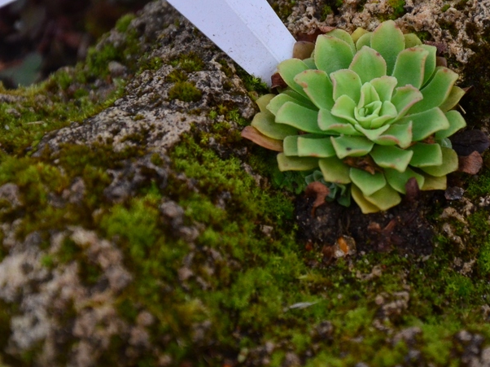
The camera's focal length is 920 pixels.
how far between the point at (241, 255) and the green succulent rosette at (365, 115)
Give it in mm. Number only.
34

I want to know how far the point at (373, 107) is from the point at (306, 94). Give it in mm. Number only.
14

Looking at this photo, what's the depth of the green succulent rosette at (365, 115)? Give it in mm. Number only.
174

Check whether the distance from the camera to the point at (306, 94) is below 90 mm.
nope

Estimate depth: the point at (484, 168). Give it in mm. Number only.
184

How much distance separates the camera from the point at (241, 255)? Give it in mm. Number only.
169

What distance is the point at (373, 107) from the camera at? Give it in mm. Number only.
174

